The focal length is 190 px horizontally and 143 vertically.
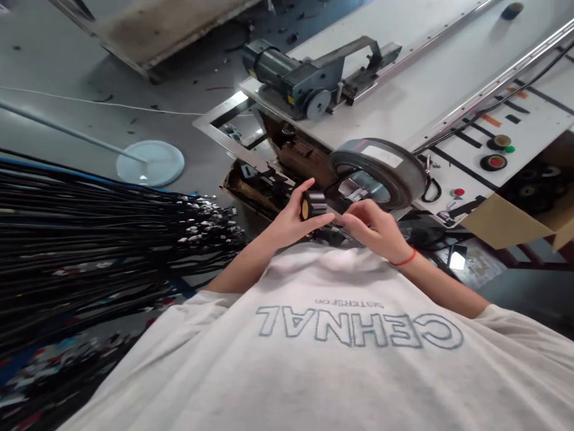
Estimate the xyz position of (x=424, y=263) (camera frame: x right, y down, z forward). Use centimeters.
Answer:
(20.2, 9.4, 25.2)

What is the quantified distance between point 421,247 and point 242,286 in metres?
1.407

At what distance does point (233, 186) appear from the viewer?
100.6 centimetres

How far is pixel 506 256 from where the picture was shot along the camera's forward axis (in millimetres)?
883

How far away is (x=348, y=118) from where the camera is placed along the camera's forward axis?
1.660ft

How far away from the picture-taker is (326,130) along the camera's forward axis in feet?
1.692

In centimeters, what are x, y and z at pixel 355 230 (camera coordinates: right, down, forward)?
(9.4, 2.8, 24.8)

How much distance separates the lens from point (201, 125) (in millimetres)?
596

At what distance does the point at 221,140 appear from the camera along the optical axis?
593 millimetres

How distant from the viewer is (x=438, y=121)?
464 mm

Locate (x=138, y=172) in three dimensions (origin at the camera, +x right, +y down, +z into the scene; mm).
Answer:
(-1178, -460, 1717)

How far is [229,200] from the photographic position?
1450 mm

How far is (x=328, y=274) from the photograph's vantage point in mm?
295

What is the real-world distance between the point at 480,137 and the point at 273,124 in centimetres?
65.4

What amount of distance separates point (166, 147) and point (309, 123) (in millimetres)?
1437

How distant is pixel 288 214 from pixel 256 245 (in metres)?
0.075

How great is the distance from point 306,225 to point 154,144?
1718mm
